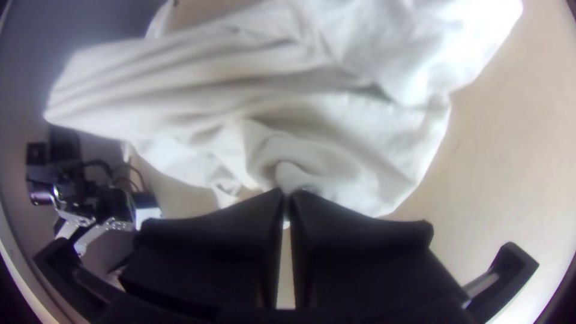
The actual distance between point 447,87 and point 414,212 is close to 9.7 cm.
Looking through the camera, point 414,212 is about 12.2 cm away.
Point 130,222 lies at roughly 29.7 cm from the camera.
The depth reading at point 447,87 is 11.9 cm.
